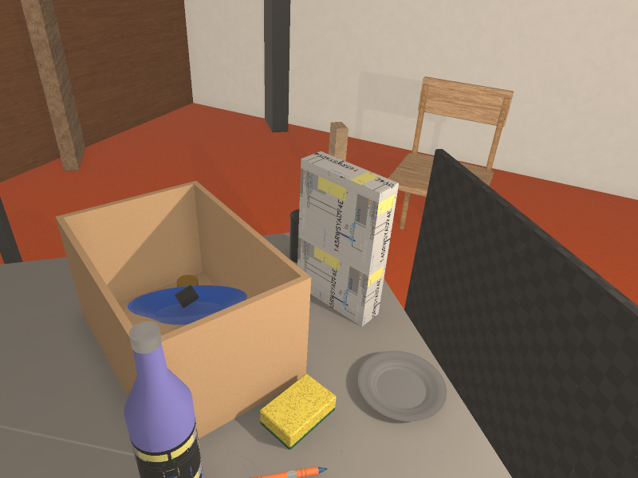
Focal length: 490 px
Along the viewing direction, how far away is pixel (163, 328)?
0.921 metres
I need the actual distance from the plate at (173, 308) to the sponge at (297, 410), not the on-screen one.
0.264 metres
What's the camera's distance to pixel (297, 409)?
0.748 metres
